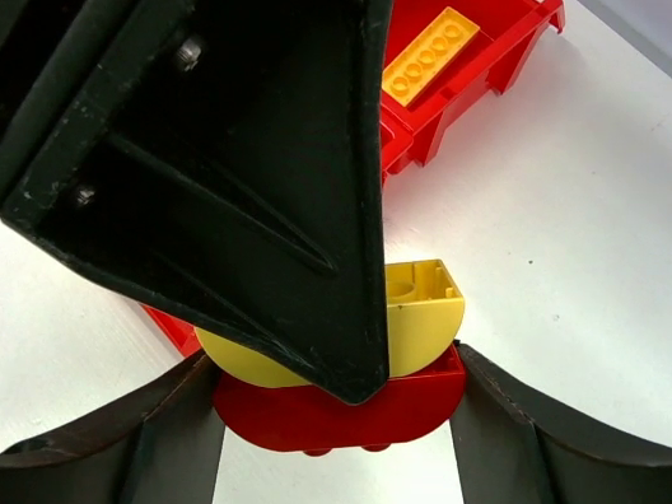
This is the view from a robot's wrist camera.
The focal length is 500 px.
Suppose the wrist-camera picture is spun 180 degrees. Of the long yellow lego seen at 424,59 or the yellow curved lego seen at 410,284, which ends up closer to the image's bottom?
the long yellow lego
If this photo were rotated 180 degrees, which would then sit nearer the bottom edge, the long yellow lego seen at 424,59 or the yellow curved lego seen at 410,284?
the long yellow lego
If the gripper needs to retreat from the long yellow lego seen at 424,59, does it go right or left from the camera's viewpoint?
left
